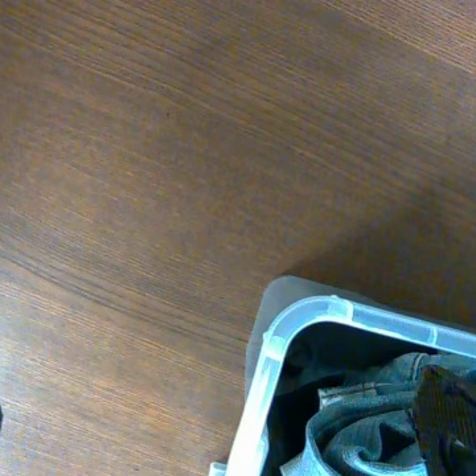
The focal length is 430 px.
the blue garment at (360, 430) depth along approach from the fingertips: 7.6 cm
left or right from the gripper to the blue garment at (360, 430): right
